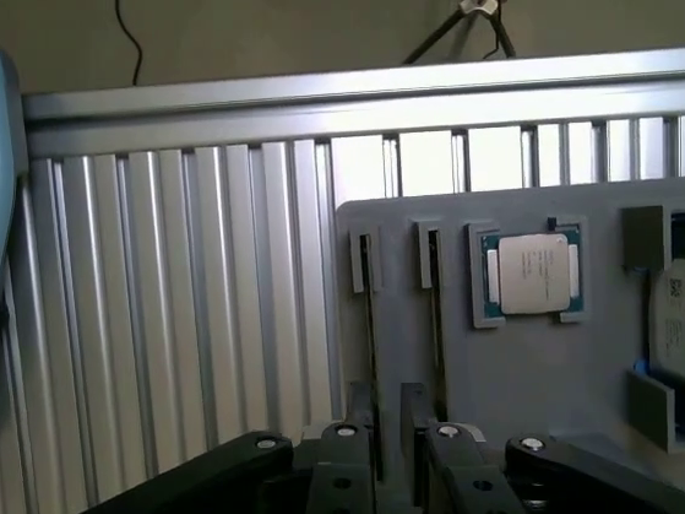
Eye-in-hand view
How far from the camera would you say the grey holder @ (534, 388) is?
approx. 27.5 cm
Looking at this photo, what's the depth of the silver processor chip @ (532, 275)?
approx. 25.8 cm
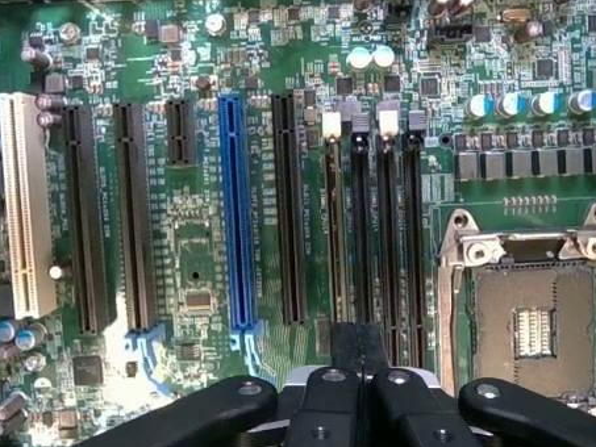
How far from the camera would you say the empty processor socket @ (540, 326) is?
approx. 20.8 cm
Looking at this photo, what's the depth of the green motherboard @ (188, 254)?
approx. 21.4 cm
